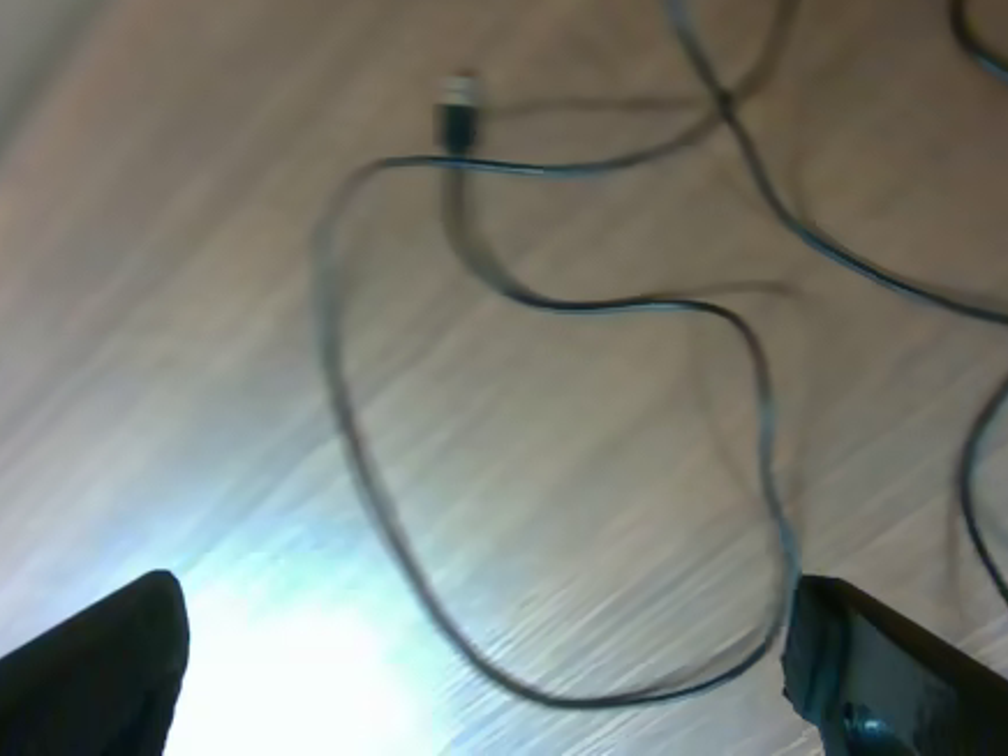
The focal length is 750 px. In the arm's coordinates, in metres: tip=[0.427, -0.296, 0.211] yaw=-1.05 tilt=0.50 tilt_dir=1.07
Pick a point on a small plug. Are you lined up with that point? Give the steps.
Small plug: at (458, 112)
Going straight down, the gripper lands at: (646, 420)
Gap right in the image ≈ -0.083 m
Gap up in the image ≈ 0.131 m
Image right, in the arm's axes = (cos(yaw), sin(yaw)) = (cos(-1.05), sin(-1.05)) = (0.498, -0.867)
Image up, in the arm's axes = (-sin(yaw), cos(yaw)) = (0.867, 0.498)
Move = gap right × image right + gap up × image up = -0.083 × (0.498, -0.867) + 0.131 × (0.867, 0.498) = (0.072, 0.137) m
Target = tip + move = (0.427, -0.296) + (0.072, 0.137) = (0.499, -0.159) m
Distance to move = √(0.072² + 0.137²) = 0.155 m
Lined up (within 0.02 m)? 0.155 ≥ 0.02, so no
